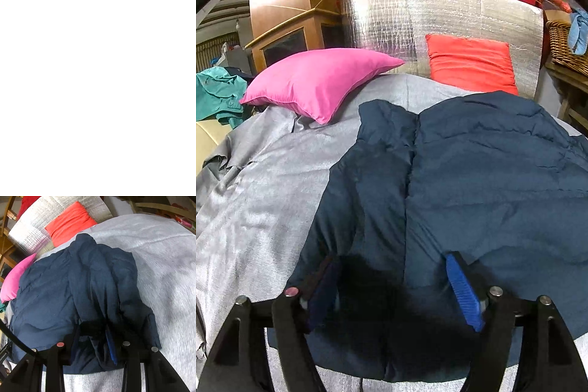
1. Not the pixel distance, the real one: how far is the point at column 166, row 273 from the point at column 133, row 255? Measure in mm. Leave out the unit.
93
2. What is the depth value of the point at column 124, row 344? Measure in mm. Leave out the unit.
73
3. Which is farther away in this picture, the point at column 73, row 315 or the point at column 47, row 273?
point at column 47, row 273
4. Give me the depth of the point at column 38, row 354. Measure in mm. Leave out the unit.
59
